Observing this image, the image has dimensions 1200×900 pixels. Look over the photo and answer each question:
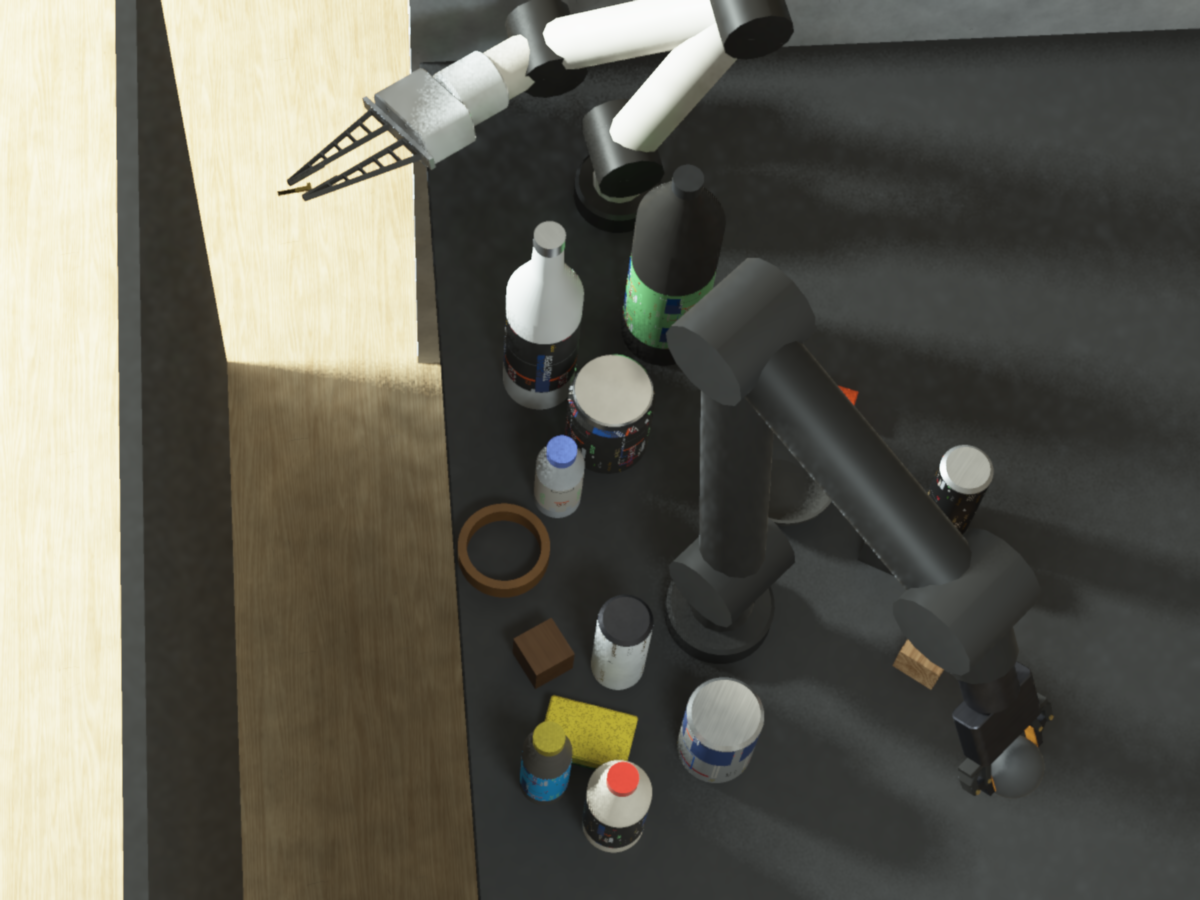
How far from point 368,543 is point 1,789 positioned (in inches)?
22.63

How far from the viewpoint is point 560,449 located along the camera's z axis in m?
2.388

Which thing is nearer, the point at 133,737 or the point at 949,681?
the point at 133,737

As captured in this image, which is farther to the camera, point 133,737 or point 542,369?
point 542,369

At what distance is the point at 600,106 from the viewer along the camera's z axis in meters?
2.539

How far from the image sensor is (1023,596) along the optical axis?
1.972 m

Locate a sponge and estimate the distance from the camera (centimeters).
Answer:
(593, 731), 236.4 centimeters

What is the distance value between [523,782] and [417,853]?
0.806 metres

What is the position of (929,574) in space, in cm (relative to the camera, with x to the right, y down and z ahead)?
(26.7, 10.1, 196.0)

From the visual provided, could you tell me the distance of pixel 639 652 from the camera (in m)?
2.319

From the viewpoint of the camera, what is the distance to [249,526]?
10.719 ft

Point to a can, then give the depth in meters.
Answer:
(961, 484), 2.378 meters

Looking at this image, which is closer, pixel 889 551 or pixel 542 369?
pixel 889 551

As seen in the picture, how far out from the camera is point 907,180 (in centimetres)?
267.8

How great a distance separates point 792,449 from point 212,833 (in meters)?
0.968

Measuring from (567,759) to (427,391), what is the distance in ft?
3.874

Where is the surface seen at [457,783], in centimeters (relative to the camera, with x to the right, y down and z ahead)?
(-18.5, 43.3, 313.4)

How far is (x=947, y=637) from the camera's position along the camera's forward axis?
195.5 centimetres

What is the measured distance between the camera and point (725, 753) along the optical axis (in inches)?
89.91
